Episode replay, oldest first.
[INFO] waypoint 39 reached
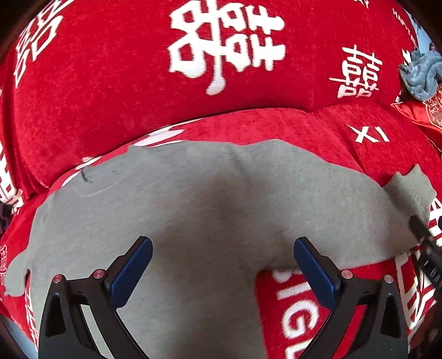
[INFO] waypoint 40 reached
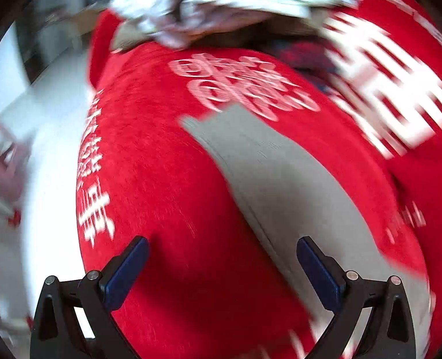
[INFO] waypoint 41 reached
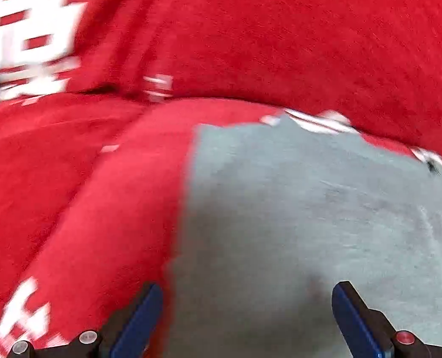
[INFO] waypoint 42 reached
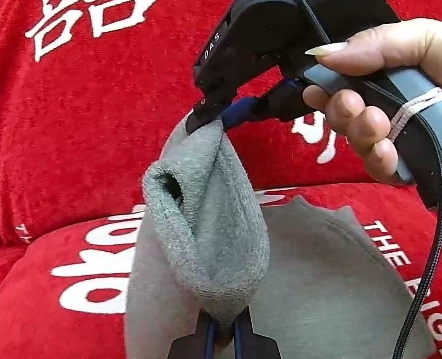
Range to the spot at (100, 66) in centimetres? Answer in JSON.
{"result_cm": 37.4}
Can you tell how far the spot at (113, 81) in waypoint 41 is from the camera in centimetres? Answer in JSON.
{"result_cm": 34.3}
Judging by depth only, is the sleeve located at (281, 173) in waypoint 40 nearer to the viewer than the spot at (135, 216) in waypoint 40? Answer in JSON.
{"result": false}
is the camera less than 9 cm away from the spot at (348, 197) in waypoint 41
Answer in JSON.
{"result": false}
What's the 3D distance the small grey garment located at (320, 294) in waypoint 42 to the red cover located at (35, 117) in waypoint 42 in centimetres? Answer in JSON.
{"result_cm": 46.0}
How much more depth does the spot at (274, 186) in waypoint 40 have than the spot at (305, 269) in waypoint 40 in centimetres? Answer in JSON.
{"result_cm": 5.3}
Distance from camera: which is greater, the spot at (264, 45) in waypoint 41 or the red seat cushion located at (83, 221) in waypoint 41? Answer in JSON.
{"result": "spot at (264, 45) in waypoint 41"}
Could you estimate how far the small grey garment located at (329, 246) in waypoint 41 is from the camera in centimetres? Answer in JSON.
{"result_cm": 16.9}
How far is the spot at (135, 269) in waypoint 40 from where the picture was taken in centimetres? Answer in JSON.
{"result_cm": 8.2}
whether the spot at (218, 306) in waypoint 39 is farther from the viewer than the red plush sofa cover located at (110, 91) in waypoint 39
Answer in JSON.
{"result": false}
